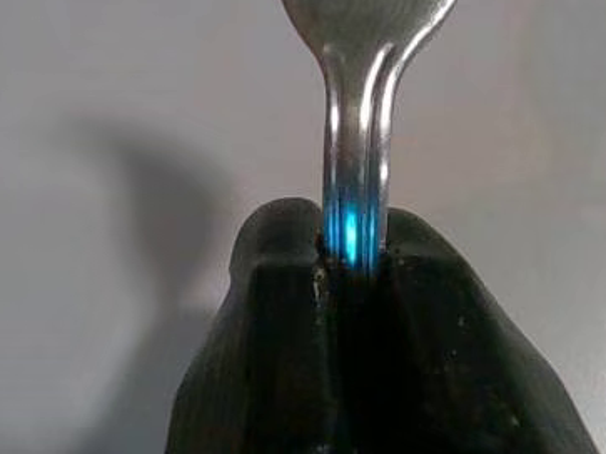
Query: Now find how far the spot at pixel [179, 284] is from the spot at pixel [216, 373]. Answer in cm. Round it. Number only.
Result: 6
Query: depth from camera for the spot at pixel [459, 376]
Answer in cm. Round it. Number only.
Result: 6
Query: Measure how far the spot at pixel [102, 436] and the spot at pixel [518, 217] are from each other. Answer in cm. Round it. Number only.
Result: 9
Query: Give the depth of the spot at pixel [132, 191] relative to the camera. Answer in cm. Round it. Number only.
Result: 14
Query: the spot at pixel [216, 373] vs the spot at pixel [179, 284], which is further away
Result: spot at pixel [179, 284]
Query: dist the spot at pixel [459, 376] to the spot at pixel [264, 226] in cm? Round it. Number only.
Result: 4
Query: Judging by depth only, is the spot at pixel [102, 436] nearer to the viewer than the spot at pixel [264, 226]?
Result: no
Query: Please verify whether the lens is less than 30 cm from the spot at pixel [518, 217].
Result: yes
